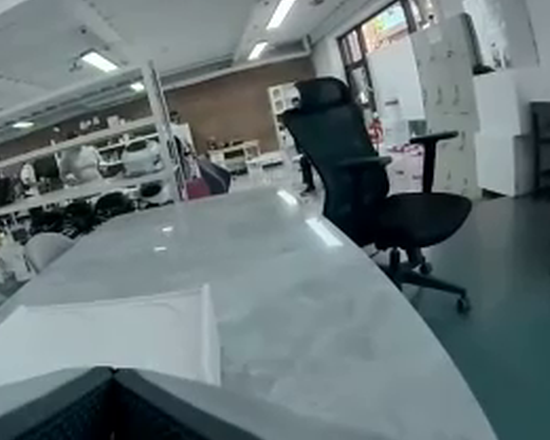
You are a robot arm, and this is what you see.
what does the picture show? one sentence It's a tilted view across a shiny table toward a black swivel chair in a busy office or workshop-like room.
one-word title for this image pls Workspace
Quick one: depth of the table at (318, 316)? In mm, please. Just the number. 411
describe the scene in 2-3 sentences A glossy, light-colored table fills the foreground, with a white flat-sided object on it near the bottom left. A black office chair with a headrest and armrests stands to the right of the table. Behind them is a large, cluttered room with white shelving, light-colored cabinets, a window and bright ceiling lights.
